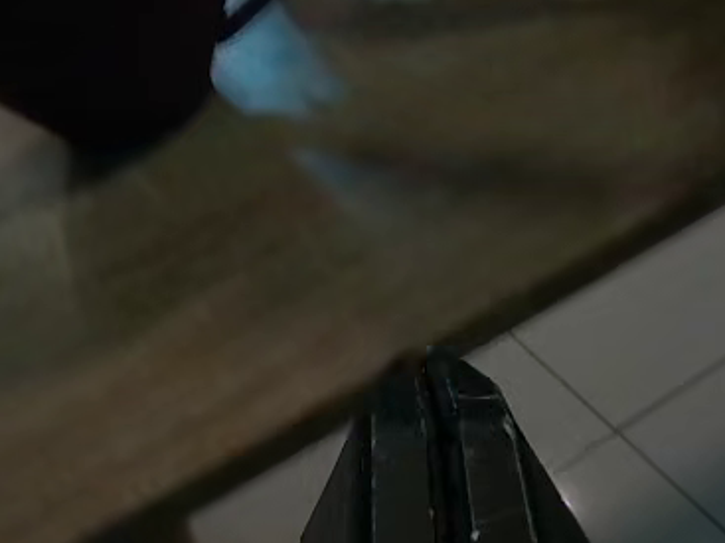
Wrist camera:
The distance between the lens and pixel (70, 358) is 5.8in.
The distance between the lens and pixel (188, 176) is 7.5in.
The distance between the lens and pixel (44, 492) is 4.8in.
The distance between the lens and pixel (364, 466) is 3.2in.
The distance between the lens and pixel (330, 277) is 5.8in.
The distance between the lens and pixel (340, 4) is 9.8in.
